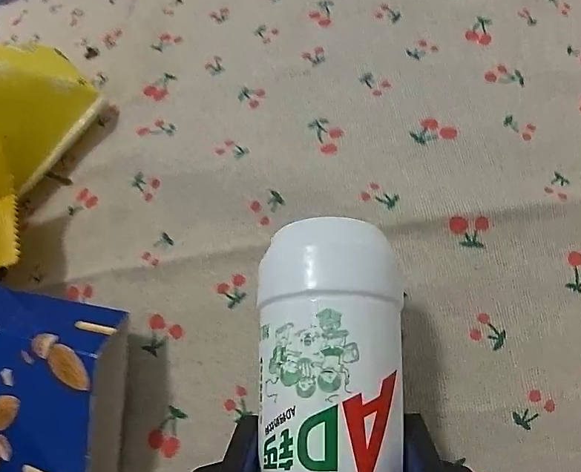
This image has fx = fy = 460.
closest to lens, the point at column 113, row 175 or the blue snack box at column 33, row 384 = the blue snack box at column 33, row 384
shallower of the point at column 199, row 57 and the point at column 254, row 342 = the point at column 254, row 342
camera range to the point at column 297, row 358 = 9.6 centimetres
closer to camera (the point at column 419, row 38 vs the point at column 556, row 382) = the point at column 556, row 382
